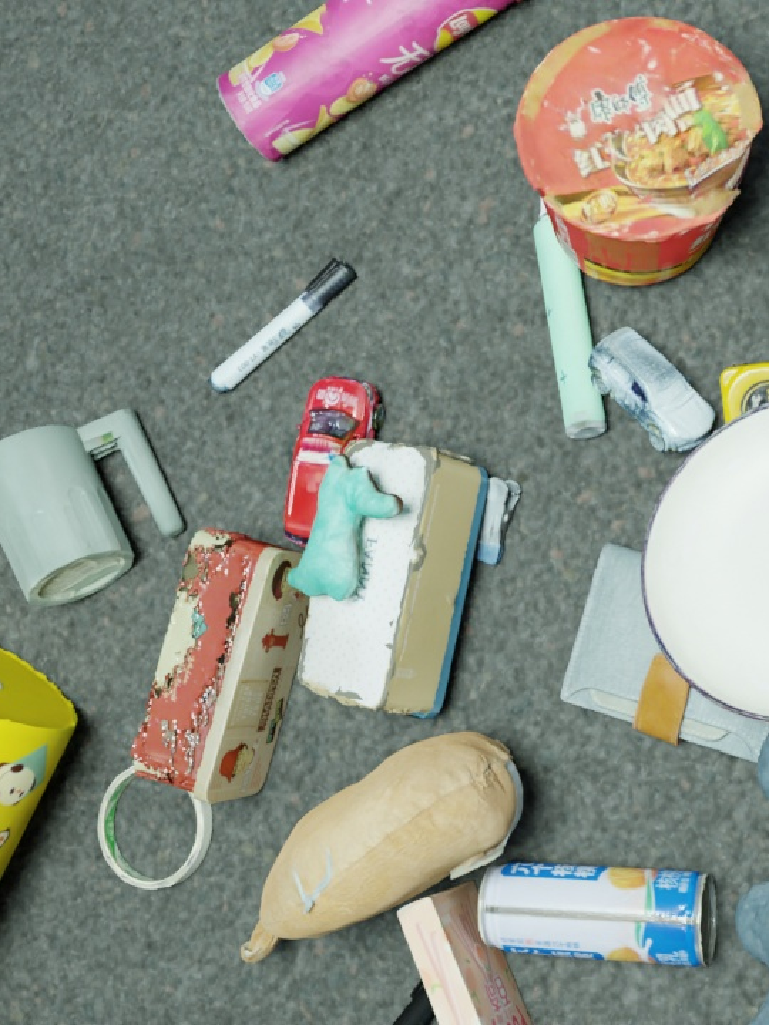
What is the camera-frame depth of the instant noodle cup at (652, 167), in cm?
78.1
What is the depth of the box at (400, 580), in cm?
83.2
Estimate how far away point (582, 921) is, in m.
0.75
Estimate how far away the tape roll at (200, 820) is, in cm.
90.6
